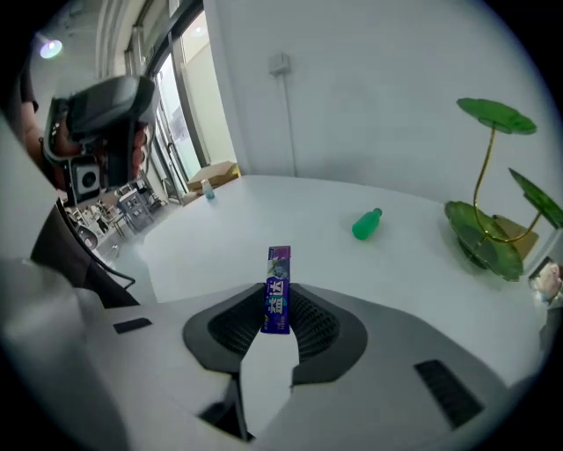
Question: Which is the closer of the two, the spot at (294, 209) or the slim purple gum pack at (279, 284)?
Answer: The slim purple gum pack at (279, 284).

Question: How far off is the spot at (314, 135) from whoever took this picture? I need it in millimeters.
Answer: 505 millimeters.

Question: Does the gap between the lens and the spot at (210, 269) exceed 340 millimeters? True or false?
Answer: False.

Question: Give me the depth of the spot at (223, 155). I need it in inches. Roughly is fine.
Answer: 52 inches.

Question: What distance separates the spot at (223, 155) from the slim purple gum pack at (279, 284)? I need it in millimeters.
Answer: 1554 millimeters.

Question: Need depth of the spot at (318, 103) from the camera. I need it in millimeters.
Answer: 417 millimeters.

